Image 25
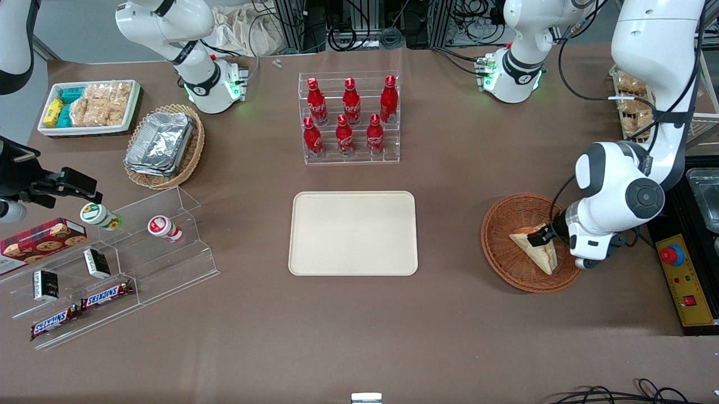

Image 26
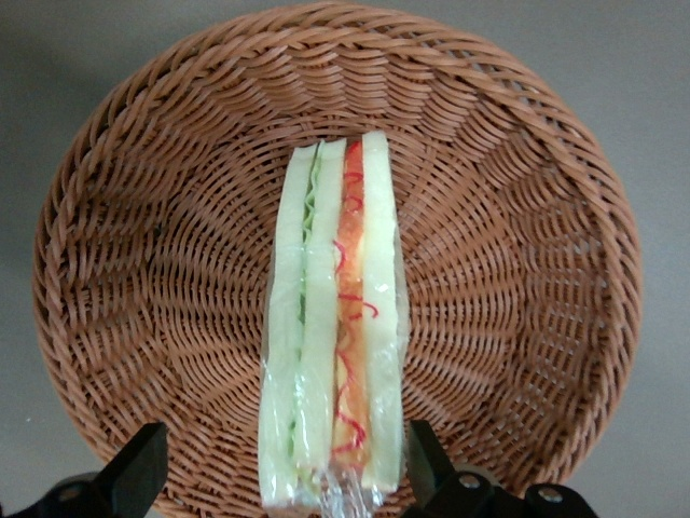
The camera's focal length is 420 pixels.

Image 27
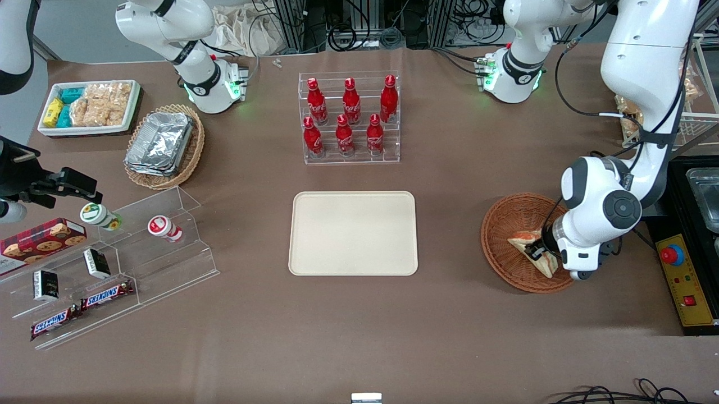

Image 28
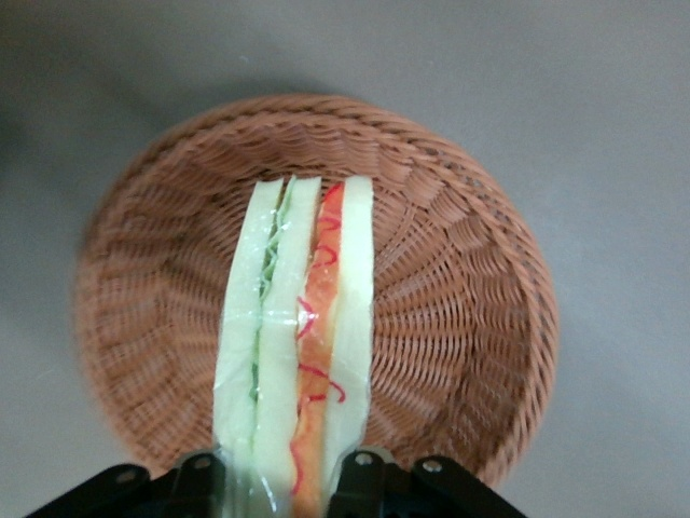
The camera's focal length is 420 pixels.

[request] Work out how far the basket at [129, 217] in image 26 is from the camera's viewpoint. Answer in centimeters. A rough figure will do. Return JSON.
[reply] {"value_cm": 21}
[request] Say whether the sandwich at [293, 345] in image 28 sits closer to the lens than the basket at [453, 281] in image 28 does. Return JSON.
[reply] {"value": true}
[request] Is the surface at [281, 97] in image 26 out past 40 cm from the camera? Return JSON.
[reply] {"value": false}
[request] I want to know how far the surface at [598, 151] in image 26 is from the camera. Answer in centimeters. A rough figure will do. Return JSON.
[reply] {"value_cm": 18}
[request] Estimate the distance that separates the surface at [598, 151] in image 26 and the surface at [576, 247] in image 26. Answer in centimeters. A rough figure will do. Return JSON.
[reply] {"value_cm": 5}
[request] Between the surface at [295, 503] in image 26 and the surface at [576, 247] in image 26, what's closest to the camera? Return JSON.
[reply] {"value": "surface at [295, 503] in image 26"}
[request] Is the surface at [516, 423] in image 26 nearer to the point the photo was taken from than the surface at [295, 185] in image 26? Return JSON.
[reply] {"value": false}
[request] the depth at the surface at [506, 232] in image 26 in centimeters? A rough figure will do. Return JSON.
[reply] {"value_cm": 23}
